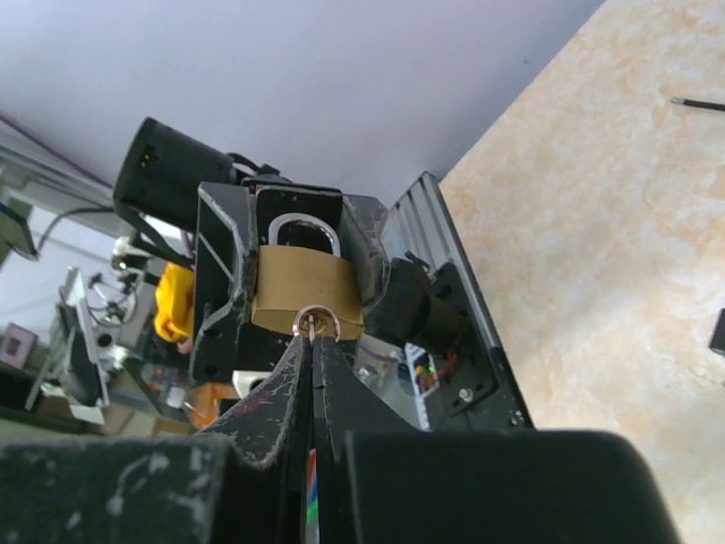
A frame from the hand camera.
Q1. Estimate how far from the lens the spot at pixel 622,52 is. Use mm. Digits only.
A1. 557

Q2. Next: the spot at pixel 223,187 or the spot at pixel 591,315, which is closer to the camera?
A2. spot at pixel 223,187

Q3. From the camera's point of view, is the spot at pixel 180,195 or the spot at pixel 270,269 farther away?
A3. spot at pixel 180,195

